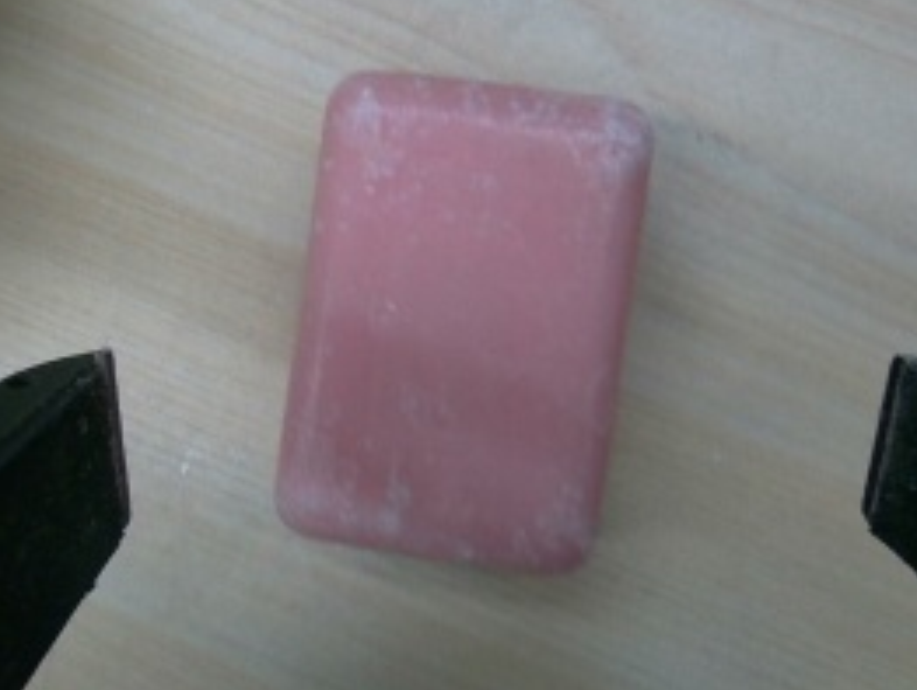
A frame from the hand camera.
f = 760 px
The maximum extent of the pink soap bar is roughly 3 inches.
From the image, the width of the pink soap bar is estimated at 2 inches.
